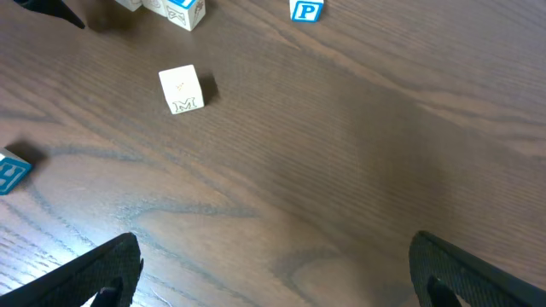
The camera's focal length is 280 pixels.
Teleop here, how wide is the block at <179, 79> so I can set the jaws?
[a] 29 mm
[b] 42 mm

[a] 29 mm

